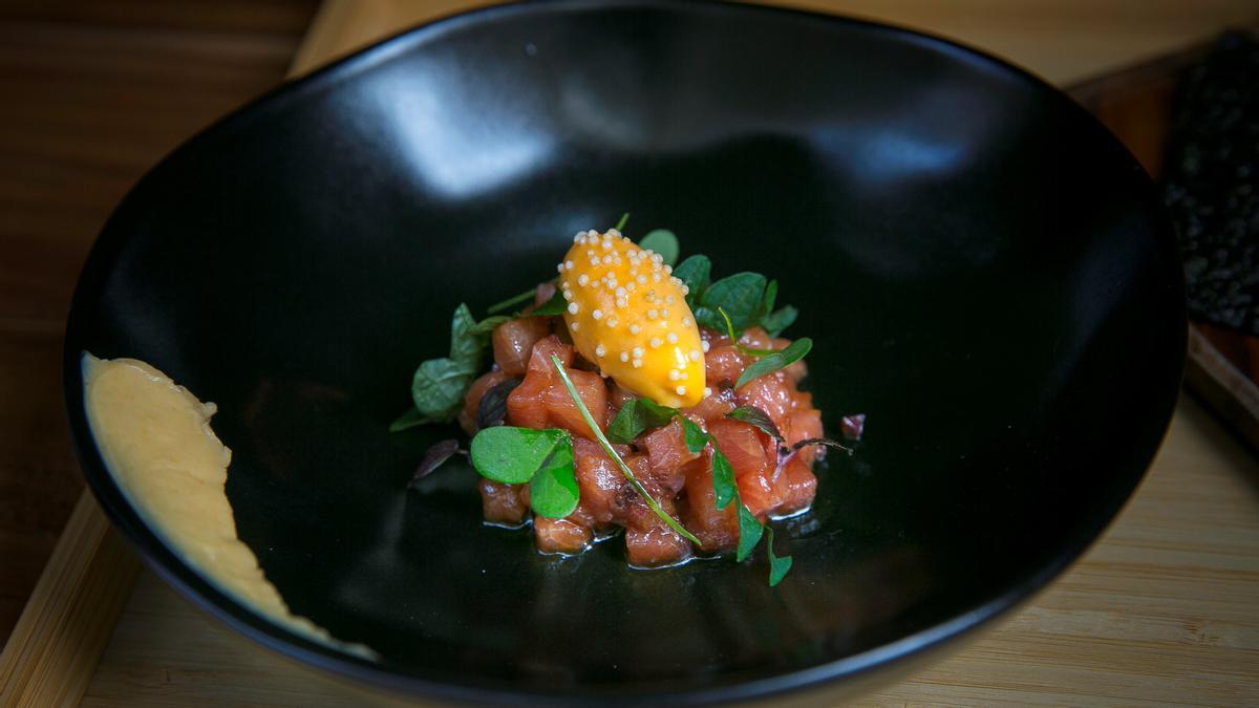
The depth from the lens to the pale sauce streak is 0.355m.
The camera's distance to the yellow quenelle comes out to 0.371m.
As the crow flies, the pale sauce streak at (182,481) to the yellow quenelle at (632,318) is 0.100m.
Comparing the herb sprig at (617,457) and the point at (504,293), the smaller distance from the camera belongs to the herb sprig at (617,457).
